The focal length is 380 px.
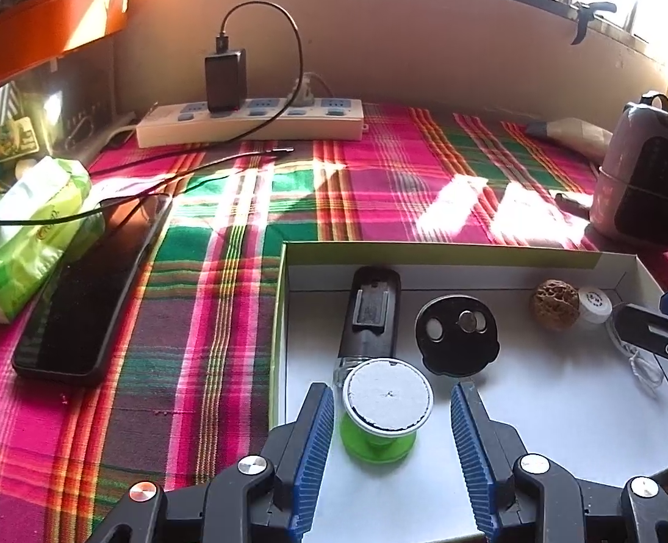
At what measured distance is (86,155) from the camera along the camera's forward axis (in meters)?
0.375

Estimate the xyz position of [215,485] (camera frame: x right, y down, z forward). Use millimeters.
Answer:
(-28, 46, 71)

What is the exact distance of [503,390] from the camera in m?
0.168

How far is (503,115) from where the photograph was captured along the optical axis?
0.507 m

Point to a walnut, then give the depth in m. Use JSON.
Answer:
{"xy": [556, 304], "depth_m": 0.184}

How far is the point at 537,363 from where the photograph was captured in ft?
0.589

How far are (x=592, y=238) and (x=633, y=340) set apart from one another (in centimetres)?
18.0

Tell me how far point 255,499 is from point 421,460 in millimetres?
96

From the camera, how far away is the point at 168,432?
15.1cm

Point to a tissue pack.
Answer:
[25, 237]

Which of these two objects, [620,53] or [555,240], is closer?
[555,240]

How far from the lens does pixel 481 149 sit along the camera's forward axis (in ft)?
1.309

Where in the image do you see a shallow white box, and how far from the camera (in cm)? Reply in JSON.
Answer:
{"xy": [453, 251], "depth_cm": 20.1}

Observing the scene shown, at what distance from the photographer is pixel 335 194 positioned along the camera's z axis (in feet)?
0.971

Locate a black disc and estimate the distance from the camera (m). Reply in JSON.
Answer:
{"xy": [456, 334], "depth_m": 0.174}

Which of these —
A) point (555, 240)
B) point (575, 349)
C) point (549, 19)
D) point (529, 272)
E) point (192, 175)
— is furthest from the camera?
point (549, 19)

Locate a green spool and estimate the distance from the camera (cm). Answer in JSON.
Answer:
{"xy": [385, 420], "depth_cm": 12.5}

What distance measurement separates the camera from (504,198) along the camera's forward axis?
0.310 m

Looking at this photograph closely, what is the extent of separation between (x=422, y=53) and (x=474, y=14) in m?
0.101

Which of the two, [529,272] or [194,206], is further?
[194,206]

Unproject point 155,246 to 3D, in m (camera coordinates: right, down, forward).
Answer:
(-0.126, -0.019, 0.244)

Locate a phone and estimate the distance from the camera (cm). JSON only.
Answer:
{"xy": [88, 296], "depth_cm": 20.1}
